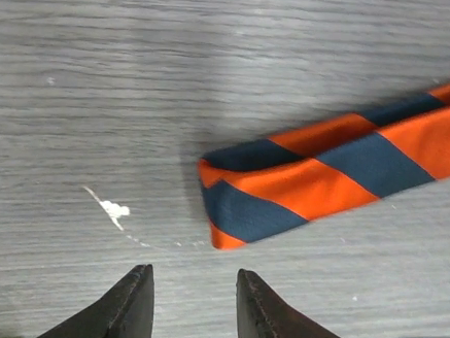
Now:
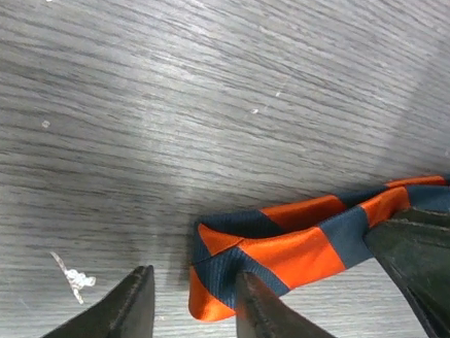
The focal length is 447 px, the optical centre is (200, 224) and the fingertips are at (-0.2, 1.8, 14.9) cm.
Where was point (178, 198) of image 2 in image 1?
[184, 128]
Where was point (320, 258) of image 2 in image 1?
[337, 188]
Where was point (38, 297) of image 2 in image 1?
[84, 225]
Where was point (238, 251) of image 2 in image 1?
[237, 191]
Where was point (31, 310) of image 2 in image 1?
[81, 237]
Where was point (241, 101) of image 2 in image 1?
[221, 26]
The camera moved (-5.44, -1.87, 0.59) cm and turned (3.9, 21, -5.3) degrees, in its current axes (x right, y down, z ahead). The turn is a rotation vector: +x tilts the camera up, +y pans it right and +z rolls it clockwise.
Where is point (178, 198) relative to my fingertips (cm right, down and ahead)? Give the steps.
Same point in image 1: (184, 128)
Lens distortion: small
Corrected for the turn = (184, 128) rotated by (-3.9, -21, 5.3) degrees = (20, 144)
Shift in x = 20 − 178 = -158 px
Pixels from centre = 20 − 200 = -180 px
Depth = (focal length × move right − pixels from centre × move ahead) ÷ shift = (447 × (-5.44) − (-180) × 0.59) ÷ (-158) = (-2431.68 − (-106.2)) ÷ (-158) = -2325.48 ÷ (-158) = 14.7 cm
Right of the camera = (x − centre x) × depth ÷ focal length = (178 − 200) × 14.7 ÷ 447 = -0.7 cm
Down from the camera = (y − centre y) × depth ÷ focal length = (198 − 224) × 14.7 ÷ 447 = -0.9 cm
Offset = (right, down, depth) − fingertips = (-0.7, -0.9, 14.7) − (-0.2, 1.8, 14.9) = (-0.5, -2.7, -0.2) cm
Between the fingers? no
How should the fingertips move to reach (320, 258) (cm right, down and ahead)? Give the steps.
Same point in image 1: (337, 188)
Lens distortion: small
Corrected for the turn = (337, 188) rotated by (-3.9, -21, 5.3) degrees = (170, 224)
Shift in x = 170 − 320 = -150 px
Pixels from centre = 170 − 200 = -30 px
Depth = (focal length × move right − pixels from centre × move ahead) ÷ shift = (447 × (-5.44) − (-30) × 0.59) ÷ (-150) = (-2431.68 − (-17.7)) ÷ (-150) = -2413.98 ÷ (-150) = 16.1 cm
Right of the camera = (x − centre x) × depth ÷ focal length = (320 − 200) × 16.1 ÷ 447 = 4.3 cm
Down from the camera = (y − centre y) × depth ÷ focal length = (258 − 224) × 16.1 ÷ 447 = 1.2 cm
Offset = (right, down, depth) − fingertips = (4.3, 1.2, 16.1) − (-0.2, 1.8, 14.9) = (4.5, -0.6, 1.2) cm
Between the fingers? maybe
